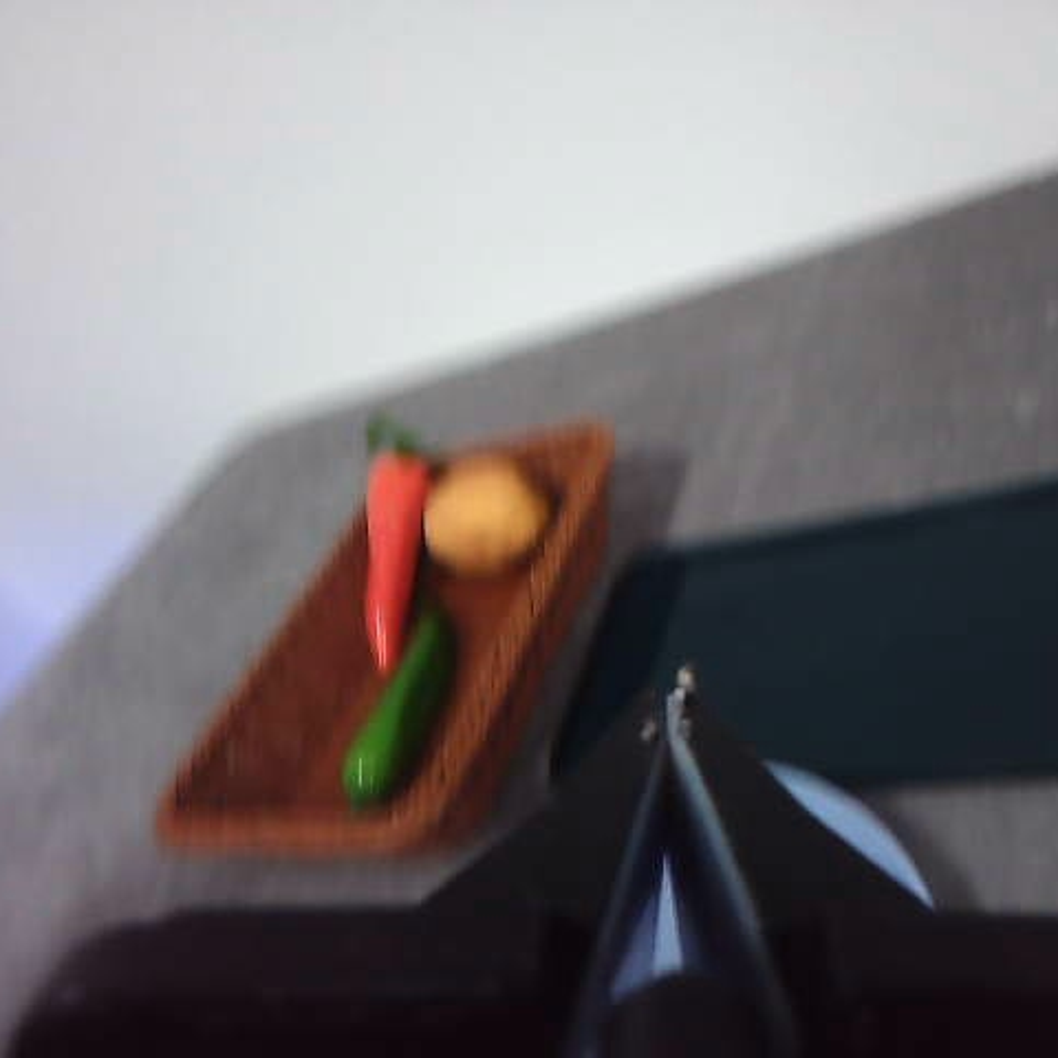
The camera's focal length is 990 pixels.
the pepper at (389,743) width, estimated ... 0.031 m
